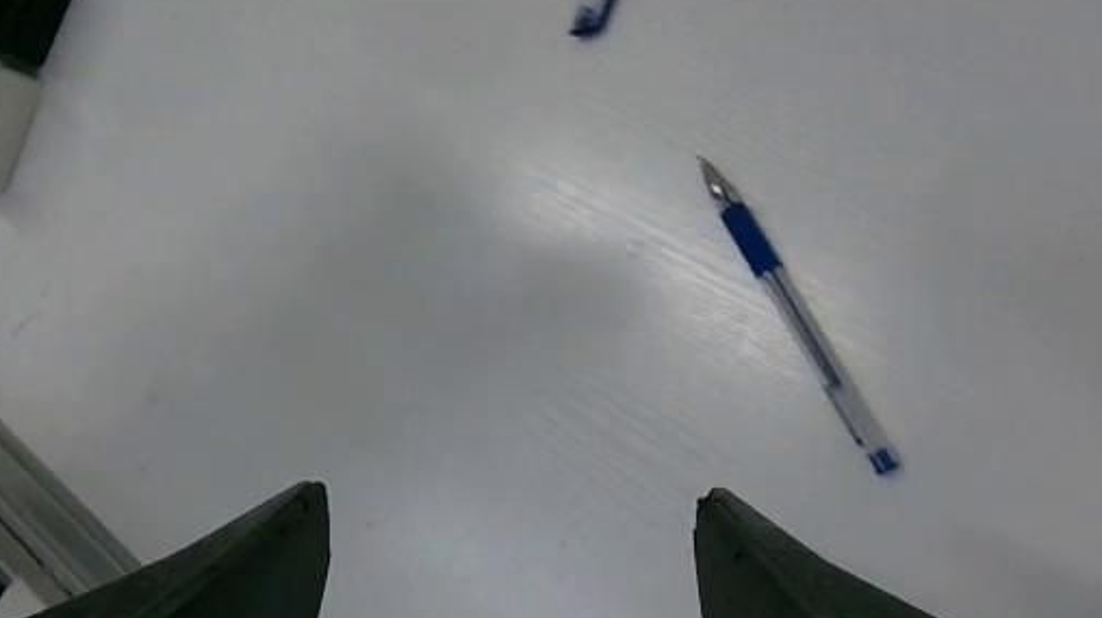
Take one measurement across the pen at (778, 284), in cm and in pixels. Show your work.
Real span: about 13.6 cm
Edge pixels: (703, 159), (890, 472)
Span in the image = sqrt((890 - 703)^2 + (472 - 159)^2) = 365 px
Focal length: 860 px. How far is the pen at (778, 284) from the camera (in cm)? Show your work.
Distance = focal length * real span / span in the image = 860 * 13.6 / 365 = 32.0 cm
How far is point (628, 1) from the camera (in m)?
0.351
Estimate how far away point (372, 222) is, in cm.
40.5
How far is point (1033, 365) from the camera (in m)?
0.280
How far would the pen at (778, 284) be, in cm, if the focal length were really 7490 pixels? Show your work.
Distance = focal length * real span / span in the image = 7490 * 13.6 / 365 = 279.1 cm
